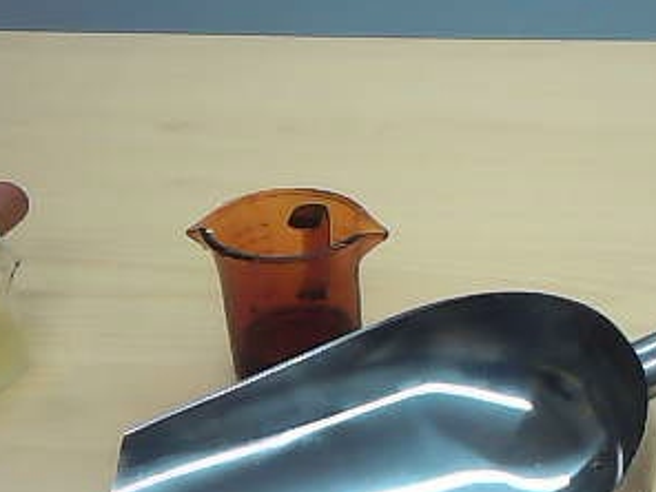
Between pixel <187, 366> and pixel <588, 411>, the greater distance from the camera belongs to pixel <187, 366>.
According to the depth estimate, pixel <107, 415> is 38.2 centimetres from the camera.
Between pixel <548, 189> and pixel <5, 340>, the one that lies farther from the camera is pixel <548, 189>.
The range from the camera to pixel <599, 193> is 51.9 centimetres.
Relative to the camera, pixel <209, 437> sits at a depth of 32.4 centimetres.
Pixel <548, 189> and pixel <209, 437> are 26.9 centimetres apart.
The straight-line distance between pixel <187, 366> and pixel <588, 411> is 17.0 centimetres.
